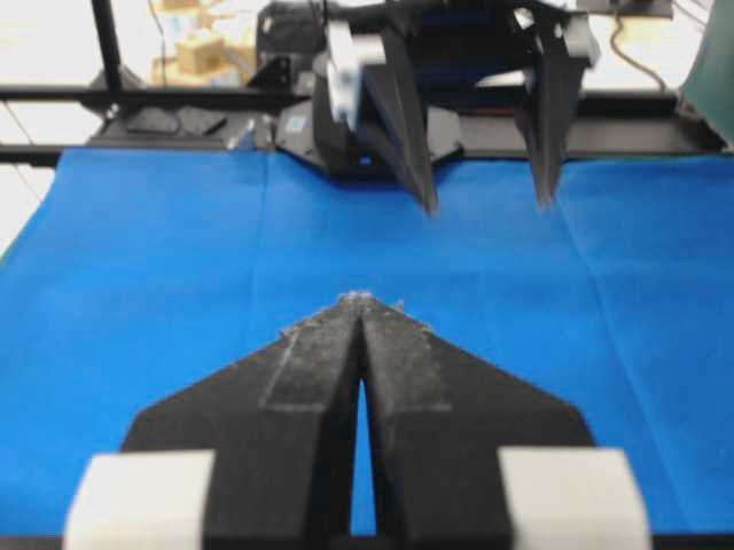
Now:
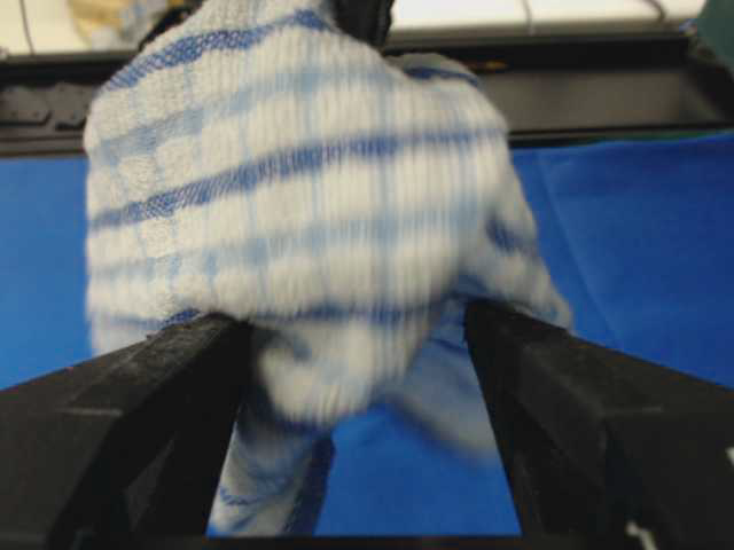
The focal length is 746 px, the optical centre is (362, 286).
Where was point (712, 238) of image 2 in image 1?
[677, 223]
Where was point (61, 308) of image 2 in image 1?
[197, 240]
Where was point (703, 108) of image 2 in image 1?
[685, 144]
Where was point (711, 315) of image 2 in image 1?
[669, 268]
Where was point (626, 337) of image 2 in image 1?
[604, 277]
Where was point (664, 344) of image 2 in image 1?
[631, 282]
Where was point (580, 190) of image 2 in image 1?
[580, 190]
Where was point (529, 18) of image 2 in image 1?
hidden
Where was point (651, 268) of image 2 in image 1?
[628, 239]
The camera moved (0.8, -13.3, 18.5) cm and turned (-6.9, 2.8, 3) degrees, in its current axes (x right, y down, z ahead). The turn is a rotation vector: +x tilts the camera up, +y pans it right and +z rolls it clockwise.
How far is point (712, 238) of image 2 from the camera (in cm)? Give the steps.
Match in image 1: (677, 223)
Lens distortion: small
Corrected for the turn = (677, 223) rotated by (6.9, -2.8, -3) degrees = (634, 118)
Parallax in y = 118 − 238 = -120 px
Pixels from centre = 118 − 286 = -168 px
Depth = (focal length × move down − pixels from centre × move ahead) ÷ parallax = (746 × (-13.3) − (-168) × 18.5) ÷ (-120) = (-9921.8 − (-3108)) ÷ (-120) = -6813.8 ÷ (-120) = 56.8 cm
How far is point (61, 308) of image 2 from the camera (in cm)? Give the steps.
Match in image 1: (197, 240)
Lens distortion: small
Corrected for the turn = (197, 240) rotated by (6.9, -2.8, -3) degrees = (151, 158)
Parallax in y = 158 − 308 = -150 px
Pixels from centre = 158 − 286 = -128 px
Depth = (focal length × move down − pixels from centre × move ahead) ÷ parallax = (746 × (-13.3) − (-128) × 18.5) ÷ (-150) = (-9921.8 − (-2368)) ÷ (-150) = -7553.8 ÷ (-150) = 50.4 cm
